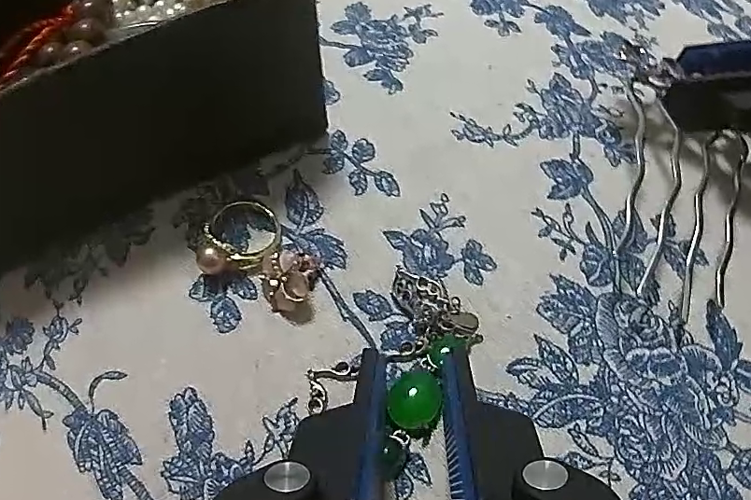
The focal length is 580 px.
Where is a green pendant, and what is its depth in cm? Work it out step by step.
Position in the image: (413, 402)
Opposite edges: (411, 432), (417, 368)
Apparent size = sqrt((417 - 411)^2 + (432 - 368)^2) = 64 px
Real size ≈ 1.5 cm
Depth = focal length * real size / apparent size = 580 * 1.5 / 64 = 13.6 cm
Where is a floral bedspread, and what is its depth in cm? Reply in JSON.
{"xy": [91, 385], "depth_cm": 12.5}
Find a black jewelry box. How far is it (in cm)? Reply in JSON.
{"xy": [3, 179], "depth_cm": 12.0}
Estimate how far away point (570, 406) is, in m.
0.128
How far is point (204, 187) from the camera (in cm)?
16.3
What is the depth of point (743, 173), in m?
0.173
